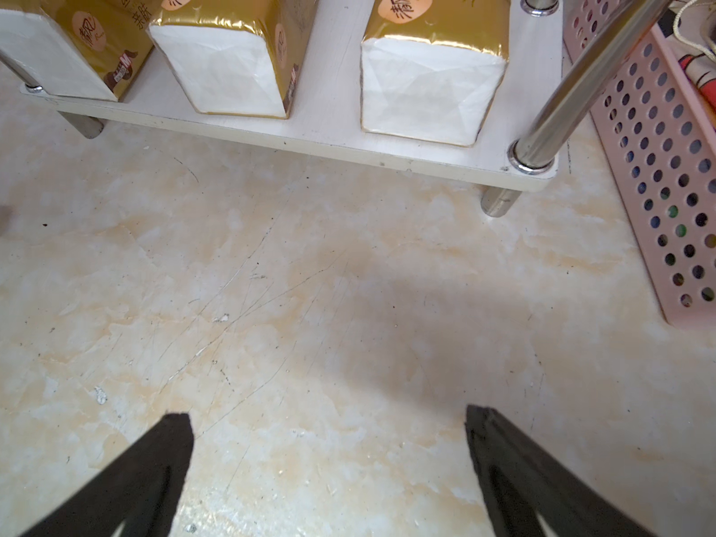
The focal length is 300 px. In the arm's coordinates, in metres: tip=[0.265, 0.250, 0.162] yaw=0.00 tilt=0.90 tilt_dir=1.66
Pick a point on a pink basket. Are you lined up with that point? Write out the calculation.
Pink basket: pixel (665, 180)
Spot straight below the gripper: (349, 423)
Offset right in the picture ≈ 0.245 m
Offset up in the picture ≈ 0.157 m
Picture right, in the arm's axes = (cos(yaw), sin(yaw)) = (cos(0.00), sin(0.00)) = (1.000, 0.000)
Picture up, in the arm's axes = (-sin(yaw), cos(yaw)) = (0.000, 1.000)
Move = offset right × picture right + offset up × picture up = 0.245 × (1.000, 0.000) + 0.157 × (0.000, 1.000) = (0.245, 0.157) m
Goal = tip + move = (0.265, 0.250) + (0.245, 0.157) = (0.510, 0.407) m
Distance to move = √(0.245² + 0.157²) = 0.291 m
Lined up (within 0.02 m)? 0.291 ≥ 0.02, so no
